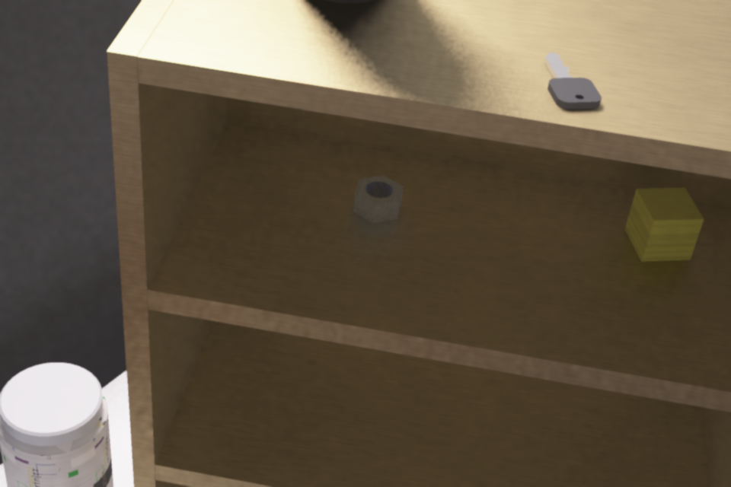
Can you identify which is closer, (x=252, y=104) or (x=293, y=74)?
(x=293, y=74)

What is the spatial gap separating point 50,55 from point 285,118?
0.401 m

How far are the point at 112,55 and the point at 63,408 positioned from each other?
1.495ft

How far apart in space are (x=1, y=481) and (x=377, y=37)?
2.169 feet

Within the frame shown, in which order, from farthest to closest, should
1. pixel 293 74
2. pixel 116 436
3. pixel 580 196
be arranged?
pixel 116 436, pixel 580 196, pixel 293 74

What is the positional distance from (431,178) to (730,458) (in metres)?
0.241

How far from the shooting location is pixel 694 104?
529 mm

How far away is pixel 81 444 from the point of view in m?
0.904

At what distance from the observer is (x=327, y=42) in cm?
54.5

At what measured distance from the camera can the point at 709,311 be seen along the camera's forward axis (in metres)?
0.632

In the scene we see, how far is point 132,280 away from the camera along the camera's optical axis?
604 millimetres

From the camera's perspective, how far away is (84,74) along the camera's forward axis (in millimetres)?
1086

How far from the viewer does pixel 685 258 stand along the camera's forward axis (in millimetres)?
665

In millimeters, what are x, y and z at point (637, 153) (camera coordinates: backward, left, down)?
(-509, -119, -39)

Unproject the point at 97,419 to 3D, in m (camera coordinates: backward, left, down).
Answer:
(-0.916, 0.210, 0.139)

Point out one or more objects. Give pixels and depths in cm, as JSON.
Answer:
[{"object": "cube", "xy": [663, 224], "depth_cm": 64.6}, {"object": "key", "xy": [570, 87], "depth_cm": 52.5}]

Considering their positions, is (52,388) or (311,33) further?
(52,388)

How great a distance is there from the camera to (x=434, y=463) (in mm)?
713
